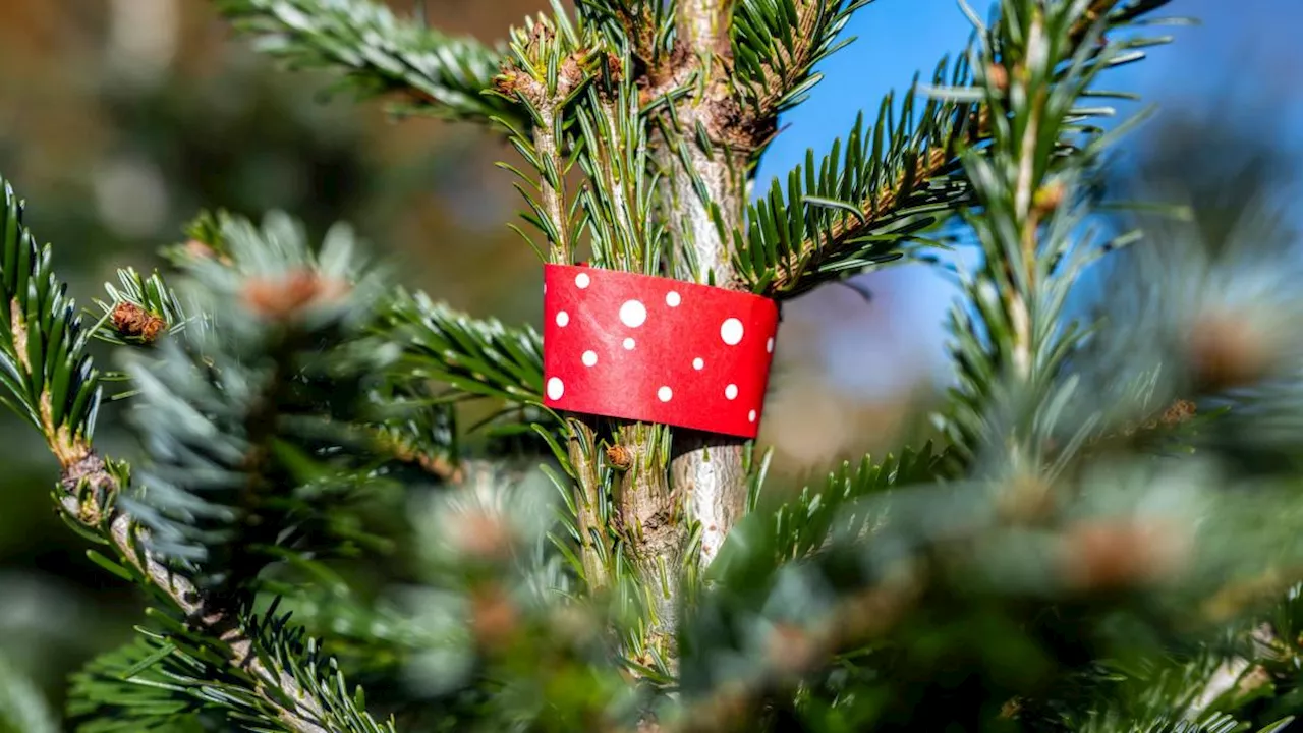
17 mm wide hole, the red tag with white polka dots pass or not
No
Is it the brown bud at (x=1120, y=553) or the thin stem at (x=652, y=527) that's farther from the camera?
The thin stem
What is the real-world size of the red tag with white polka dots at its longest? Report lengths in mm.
~61 mm
